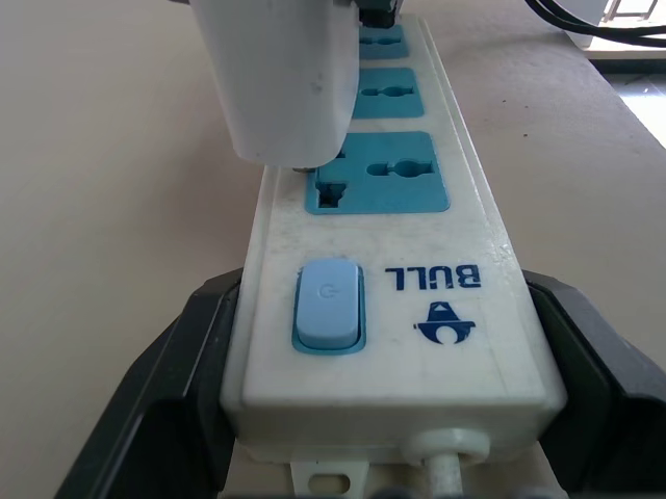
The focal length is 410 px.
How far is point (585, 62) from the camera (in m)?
0.204
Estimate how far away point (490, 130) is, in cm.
16.6
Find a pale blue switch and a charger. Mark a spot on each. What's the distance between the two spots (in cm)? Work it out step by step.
Pale blue switch: at (330, 306), depth ≈ 7.2 cm
Charger: at (279, 78), depth ≈ 6.9 cm
Offset across the image ≈ 4.0 cm
Depth offset = 7.2 - 6.9 = 0.3 cm
Straight-line distance = √(offset across the image² + depth offset²) = √(4.0² + 0.3²) = 4.0 cm
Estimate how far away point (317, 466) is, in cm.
8.2
